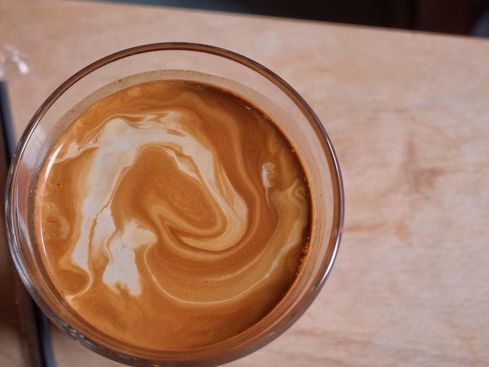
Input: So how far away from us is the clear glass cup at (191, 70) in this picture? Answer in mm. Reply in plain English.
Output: The depth of the clear glass cup at (191, 70) is 224 mm.
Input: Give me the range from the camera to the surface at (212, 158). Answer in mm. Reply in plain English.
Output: Along the camera's viewing axis, the surface at (212, 158) is 217 mm out.
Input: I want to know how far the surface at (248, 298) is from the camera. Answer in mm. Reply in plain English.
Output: Measured from the camera, the surface at (248, 298) is 209 mm away.
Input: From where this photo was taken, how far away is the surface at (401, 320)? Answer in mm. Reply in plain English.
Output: The camera sees the surface at (401, 320) at a depth of 220 mm.
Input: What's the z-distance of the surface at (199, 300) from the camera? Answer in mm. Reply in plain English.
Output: The surface at (199, 300) appears at a camera distance of 209 mm.
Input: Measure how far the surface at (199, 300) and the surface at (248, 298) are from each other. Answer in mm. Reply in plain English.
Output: Between the surface at (199, 300) and the surface at (248, 298), the distance is 12 mm.
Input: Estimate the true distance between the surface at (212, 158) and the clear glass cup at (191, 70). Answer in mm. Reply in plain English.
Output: Between the surface at (212, 158) and the clear glass cup at (191, 70), the distance is 26 mm.
